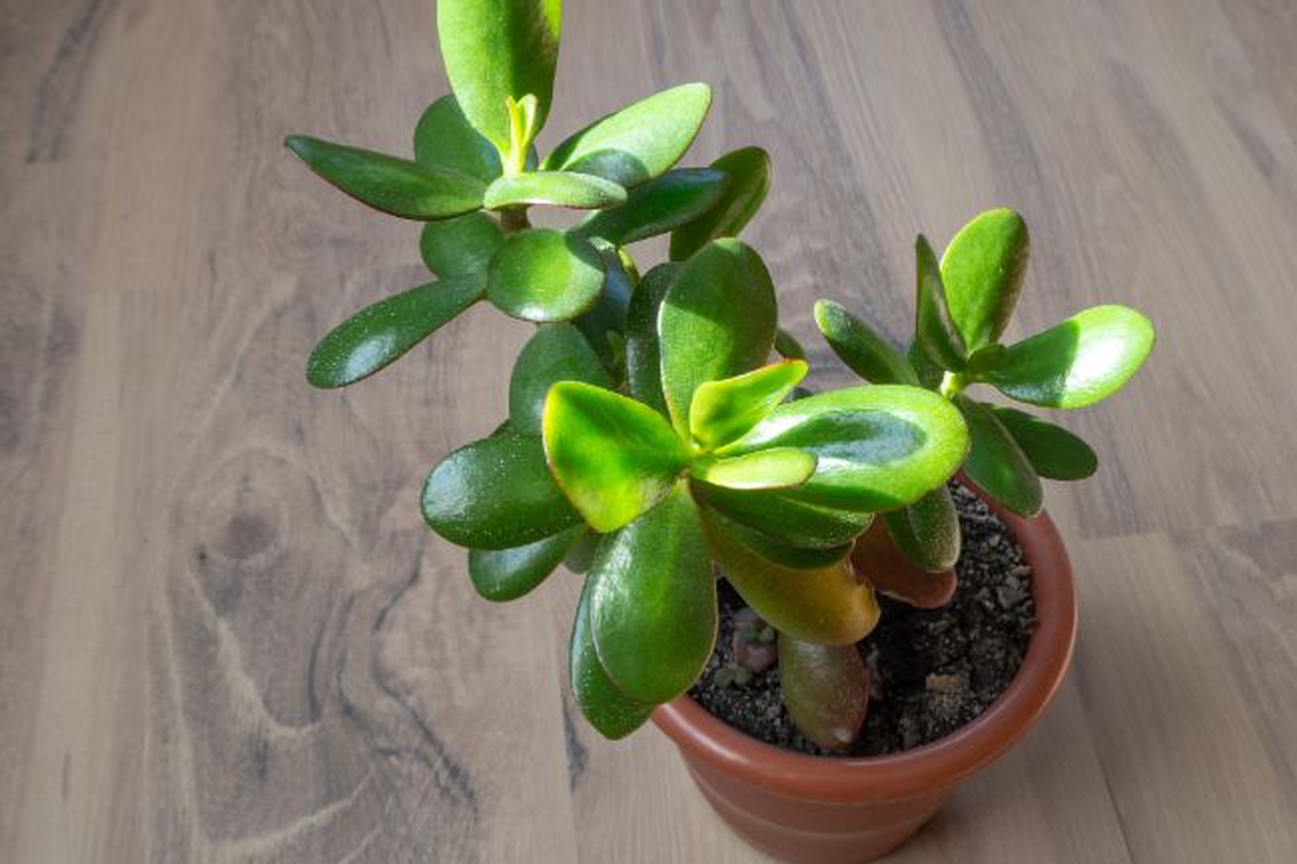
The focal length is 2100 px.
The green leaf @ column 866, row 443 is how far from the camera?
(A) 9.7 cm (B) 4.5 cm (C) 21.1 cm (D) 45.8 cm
(D) 45.8 cm

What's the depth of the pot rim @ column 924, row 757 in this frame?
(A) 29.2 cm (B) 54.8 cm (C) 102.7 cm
(B) 54.8 cm

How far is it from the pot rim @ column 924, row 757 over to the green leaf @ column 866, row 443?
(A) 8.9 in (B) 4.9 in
(B) 4.9 in

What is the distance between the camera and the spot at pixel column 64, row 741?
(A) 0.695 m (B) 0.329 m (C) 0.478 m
(A) 0.695 m

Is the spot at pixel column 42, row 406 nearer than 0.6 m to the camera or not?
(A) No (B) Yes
(A) No

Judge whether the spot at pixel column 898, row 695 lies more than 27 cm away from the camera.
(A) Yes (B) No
(A) Yes

